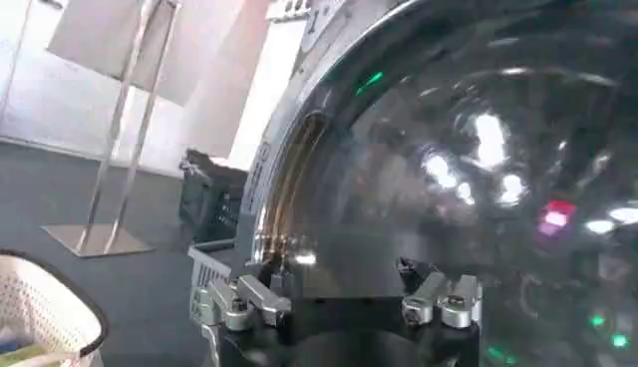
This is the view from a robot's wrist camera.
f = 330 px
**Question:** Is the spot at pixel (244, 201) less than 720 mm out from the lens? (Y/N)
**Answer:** Y

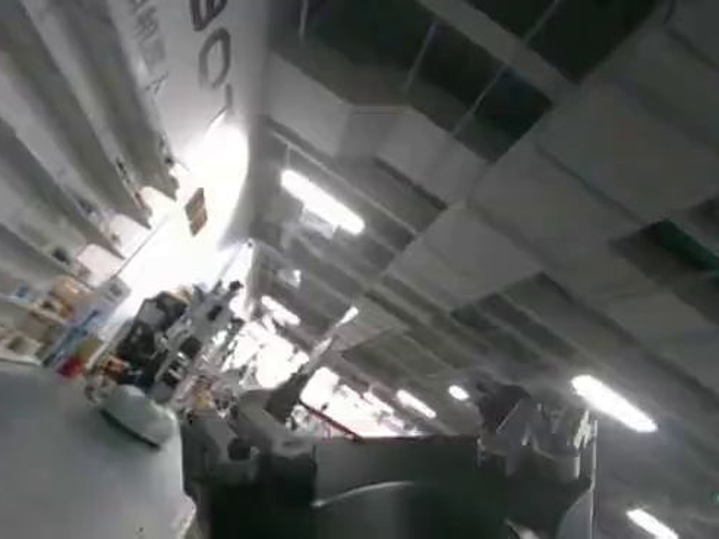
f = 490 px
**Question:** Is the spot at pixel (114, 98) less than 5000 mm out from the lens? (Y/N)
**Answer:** Y

